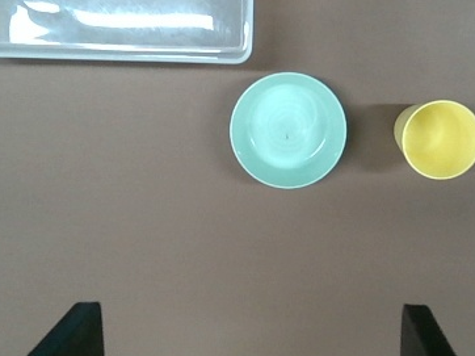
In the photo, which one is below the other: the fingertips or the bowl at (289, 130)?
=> the fingertips
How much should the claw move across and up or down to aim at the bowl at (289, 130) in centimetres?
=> right by 1.6 centimeters / up by 4.0 centimeters
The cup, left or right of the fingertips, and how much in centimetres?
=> right by 18.1 centimeters
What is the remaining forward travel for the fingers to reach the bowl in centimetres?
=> 40.3 centimeters
